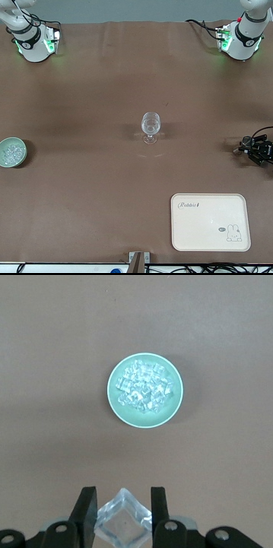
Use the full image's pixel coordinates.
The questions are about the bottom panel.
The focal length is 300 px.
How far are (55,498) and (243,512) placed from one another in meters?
0.393

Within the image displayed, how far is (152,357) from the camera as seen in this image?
52.0 centimetres

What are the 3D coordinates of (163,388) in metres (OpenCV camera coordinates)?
(0.051, -0.043, 0.549)

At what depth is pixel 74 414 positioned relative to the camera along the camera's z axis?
0.594 metres

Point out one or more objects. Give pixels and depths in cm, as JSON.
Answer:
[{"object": "bowl", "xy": [145, 411], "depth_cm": 56.2}]

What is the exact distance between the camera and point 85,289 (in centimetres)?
54.6

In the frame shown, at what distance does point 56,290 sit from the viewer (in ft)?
1.805

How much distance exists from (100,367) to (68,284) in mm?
168

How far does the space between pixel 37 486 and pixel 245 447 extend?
1.423ft

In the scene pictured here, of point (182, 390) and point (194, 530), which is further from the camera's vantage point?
point (182, 390)

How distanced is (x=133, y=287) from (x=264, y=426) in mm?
369

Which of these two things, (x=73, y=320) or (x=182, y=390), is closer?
(x=182, y=390)

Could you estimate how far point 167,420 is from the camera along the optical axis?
583mm

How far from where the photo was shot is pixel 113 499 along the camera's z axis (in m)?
0.178

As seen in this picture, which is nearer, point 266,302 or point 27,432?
point 266,302

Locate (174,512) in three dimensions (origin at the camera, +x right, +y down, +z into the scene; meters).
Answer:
(0.079, 0.209, 0.620)

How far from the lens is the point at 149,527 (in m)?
0.177

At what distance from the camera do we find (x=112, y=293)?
545 mm
